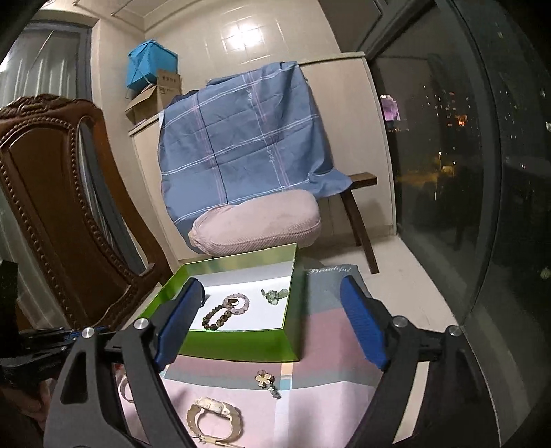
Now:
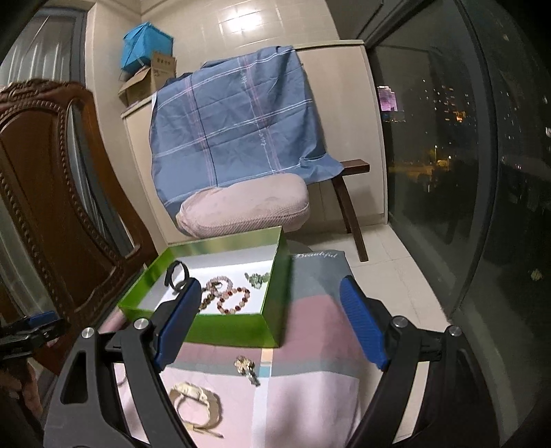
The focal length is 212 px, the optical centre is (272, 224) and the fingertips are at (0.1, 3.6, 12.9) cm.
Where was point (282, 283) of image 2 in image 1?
[299, 299]
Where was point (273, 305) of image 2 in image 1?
[292, 320]
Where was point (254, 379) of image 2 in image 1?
[275, 392]
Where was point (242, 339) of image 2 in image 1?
[262, 354]
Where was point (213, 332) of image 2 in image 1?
[233, 348]
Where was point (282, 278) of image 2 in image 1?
[298, 294]
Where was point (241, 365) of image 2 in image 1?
[262, 379]
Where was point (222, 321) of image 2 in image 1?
[241, 336]
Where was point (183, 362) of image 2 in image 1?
[203, 378]
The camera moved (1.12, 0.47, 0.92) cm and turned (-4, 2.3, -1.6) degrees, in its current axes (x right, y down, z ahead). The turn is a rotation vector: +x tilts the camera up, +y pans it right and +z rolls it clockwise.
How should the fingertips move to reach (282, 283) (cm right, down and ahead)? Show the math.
In image 1: (299, 299)
Lens distortion: small
With the camera's turn undone = (299, 299) rotated by (4, -2.3, 1.6) degrees = (288, 283)
Shift in x = 288 − 282 = 6 px, too small to triangulate
Depth ≈ 31.5 cm
Right of the camera ≈ 1.6 cm
Down from the camera ≈ 9.1 cm
Offset = (right, down, depth) − fingertips = (1.6, 9.1, 31.5) − (0.1, 3.6, 12.9) = (1.5, 5.5, 18.6) cm
Between the fingers? no
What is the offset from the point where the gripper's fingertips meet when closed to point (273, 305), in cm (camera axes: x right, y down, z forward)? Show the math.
In image 1: (292, 320)
Lens distortion: small
With the camera's turn undone = (292, 320) rotated by (4, -2.3, 1.6) degrees = (281, 303)
Shift in x = 281 − 273 = 8 px, too small to triangulate
Depth ≈ 25.3 cm
Right of the camera ≈ 0.2 cm
Down from the camera ≈ 10.2 cm
Offset = (right, down, depth) − fingertips = (0.2, 10.2, 25.3) − (0.1, 3.6, 12.9) = (0.1, 6.6, 12.4) cm
Between the fingers? no
